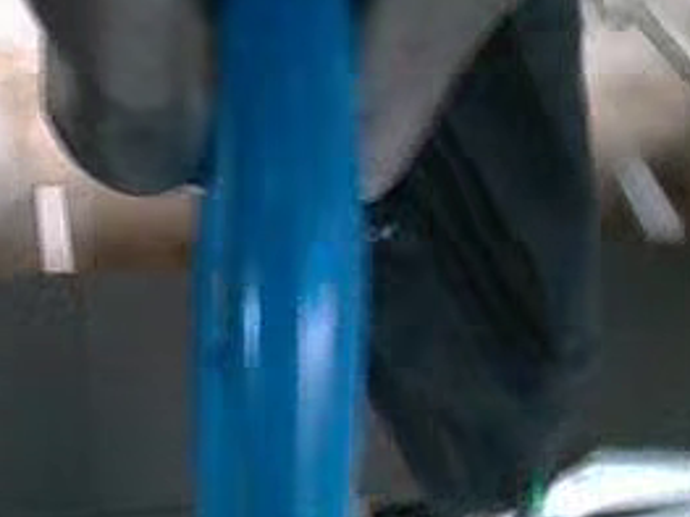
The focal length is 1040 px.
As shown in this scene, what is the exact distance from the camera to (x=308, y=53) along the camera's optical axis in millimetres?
63

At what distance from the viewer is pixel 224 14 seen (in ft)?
0.211

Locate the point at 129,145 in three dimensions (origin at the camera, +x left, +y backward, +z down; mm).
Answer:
(17, -79, -9)

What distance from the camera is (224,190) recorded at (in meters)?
0.066

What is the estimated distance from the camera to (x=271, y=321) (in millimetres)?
66

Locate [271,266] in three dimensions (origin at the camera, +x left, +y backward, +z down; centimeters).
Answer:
(0.5, -6.5, 0.0)

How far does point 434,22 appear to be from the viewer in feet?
0.224

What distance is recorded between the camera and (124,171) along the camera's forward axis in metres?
0.084

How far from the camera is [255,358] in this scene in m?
0.066

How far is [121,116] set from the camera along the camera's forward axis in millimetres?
75

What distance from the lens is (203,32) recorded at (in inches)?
2.62

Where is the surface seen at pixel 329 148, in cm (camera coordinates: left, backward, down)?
(0.1, -6.4, -0.7)
